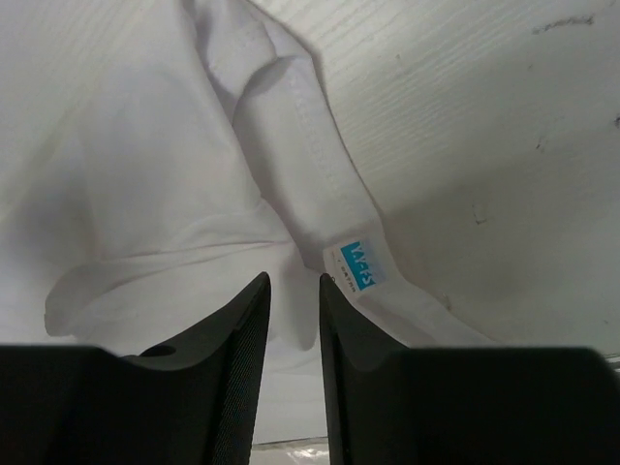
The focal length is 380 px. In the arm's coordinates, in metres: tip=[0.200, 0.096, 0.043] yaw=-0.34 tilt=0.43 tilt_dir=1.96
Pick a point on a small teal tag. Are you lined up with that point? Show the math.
Small teal tag: pixel (354, 264)
Spot straight below the gripper: (317, 240)
Gap right in the picture ≈ 0.018 m
Gap up in the picture ≈ -0.006 m
Picture right, in the arm's axes = (cos(yaw), sin(yaw)) = (cos(-0.34), sin(-0.34)) = (0.943, -0.333)
Picture up, in the arm's axes = (-sin(yaw), cos(yaw)) = (0.333, 0.943)
Move = gap right · picture right + gap up · picture up = 0.018 · (0.943, -0.333) + (-0.006) · (0.333, 0.943) = (0.015, -0.012) m
Target = tip + move = (0.200, 0.096) + (0.015, -0.012) = (0.215, 0.084) m
Distance to move = √(0.015² + (-0.012)²) = 0.019 m
Lined up (within 0.02 m)? 0.019 < 0.02, so yes
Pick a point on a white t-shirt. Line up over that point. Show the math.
White t-shirt: pixel (146, 145)
Spot straight below the gripper: (317, 240)
Gap right in the picture ≈ -0.079 m
Gap up in the picture ≈ 0.037 m
Picture right, in the arm's axes = (cos(yaw), sin(yaw)) = (cos(-0.34), sin(-0.34)) = (0.943, -0.333)
Picture up, in the arm's axes = (-sin(yaw), cos(yaw)) = (0.333, 0.943)
Move = gap right · picture right + gap up · picture up = -0.079 · (0.943, -0.333) + 0.037 · (0.333, 0.943) = (-0.062, 0.061) m
Target = tip + move = (0.200, 0.096) + (-0.062, 0.061) = (0.138, 0.157) m
Distance to move = √((-0.062)² + 0.061²) = 0.087 m
Already lined up (within 0.02 m)? 0.087 ≥ 0.02, so no
